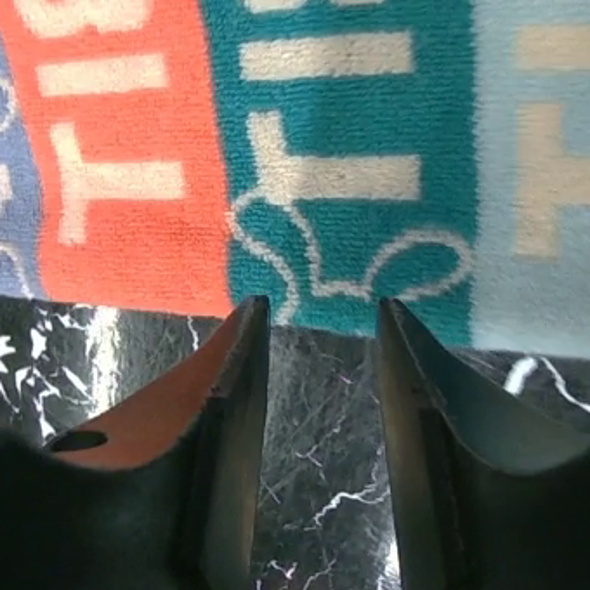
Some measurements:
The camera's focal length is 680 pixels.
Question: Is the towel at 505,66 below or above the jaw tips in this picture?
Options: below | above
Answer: above

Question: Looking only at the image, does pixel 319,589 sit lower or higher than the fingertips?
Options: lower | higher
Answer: lower

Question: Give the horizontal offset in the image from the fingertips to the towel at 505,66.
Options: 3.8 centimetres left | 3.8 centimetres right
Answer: 3.8 centimetres right

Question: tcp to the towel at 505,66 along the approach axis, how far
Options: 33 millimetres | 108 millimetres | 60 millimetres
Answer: 33 millimetres

